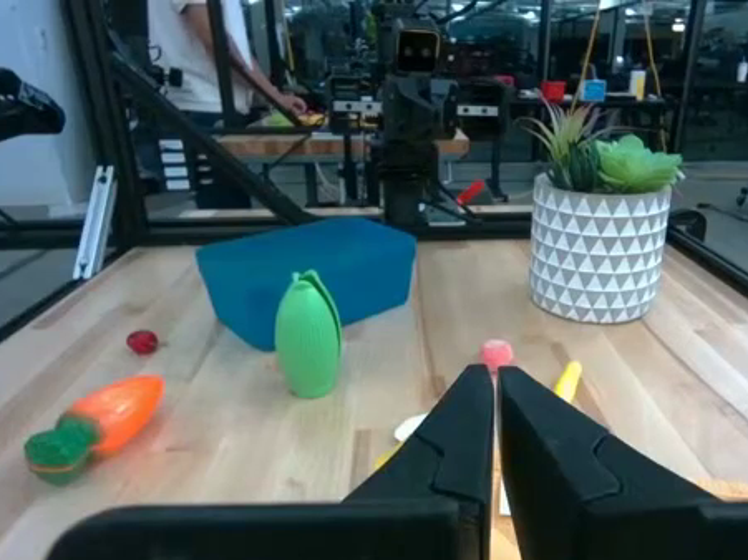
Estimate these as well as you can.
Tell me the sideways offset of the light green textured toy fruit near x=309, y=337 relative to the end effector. left 11.3 cm
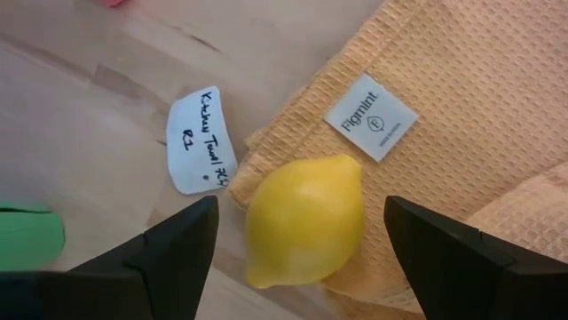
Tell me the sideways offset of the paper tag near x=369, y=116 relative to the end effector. right 2.7 cm
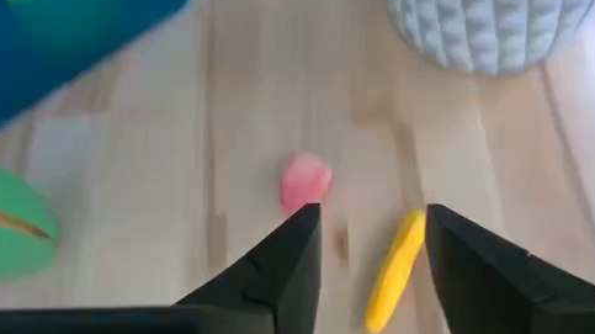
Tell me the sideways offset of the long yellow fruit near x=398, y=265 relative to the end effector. right 1.7 cm
